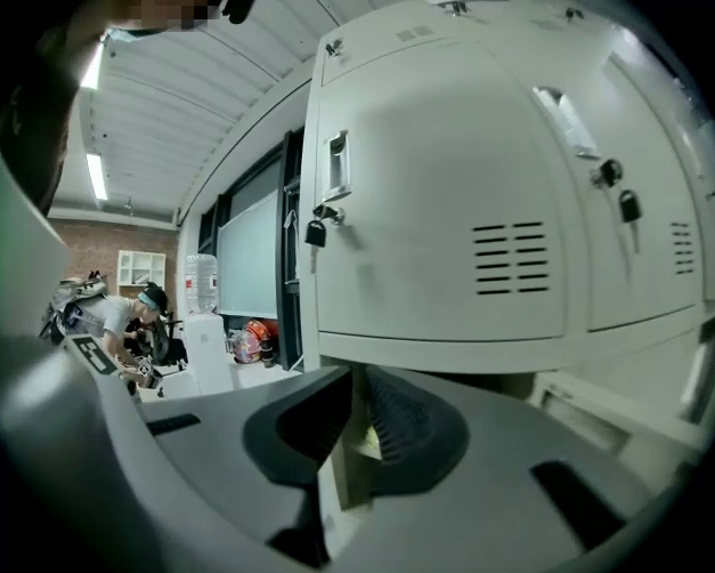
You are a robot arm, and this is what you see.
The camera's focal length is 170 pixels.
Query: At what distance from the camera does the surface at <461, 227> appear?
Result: 13.3cm
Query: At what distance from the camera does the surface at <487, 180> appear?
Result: 11.8cm
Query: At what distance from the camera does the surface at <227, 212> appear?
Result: 210.5cm
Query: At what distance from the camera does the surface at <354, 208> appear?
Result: 18.1cm
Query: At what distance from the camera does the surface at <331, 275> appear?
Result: 19.9cm
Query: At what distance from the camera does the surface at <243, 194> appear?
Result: 184.3cm
